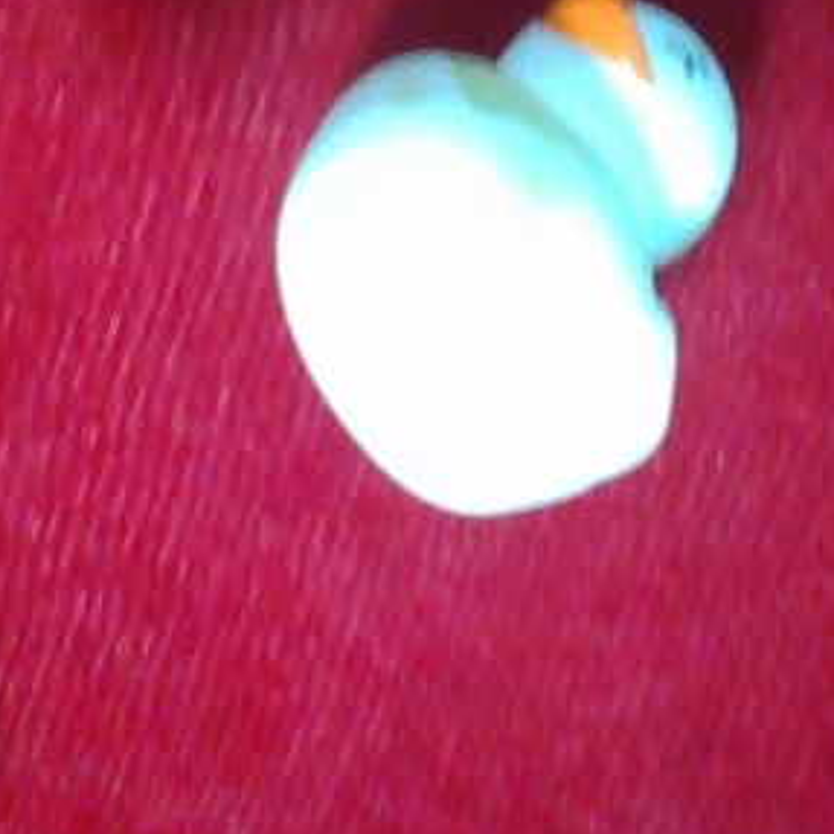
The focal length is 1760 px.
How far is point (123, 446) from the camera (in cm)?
21.2
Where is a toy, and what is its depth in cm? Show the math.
Position in the image: (480, 216)
Opposite edges: (299, 352), (730, 177)
Apparent size = √((730 - 299)² + (352 - 177)²) = 465 px
True size ≈ 4.8 cm
Distance = focal length × true size / apparent size = 1760 × 4.8 / 465 = 18.2 cm
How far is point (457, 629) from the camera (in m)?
0.220
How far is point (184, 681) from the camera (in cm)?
22.3
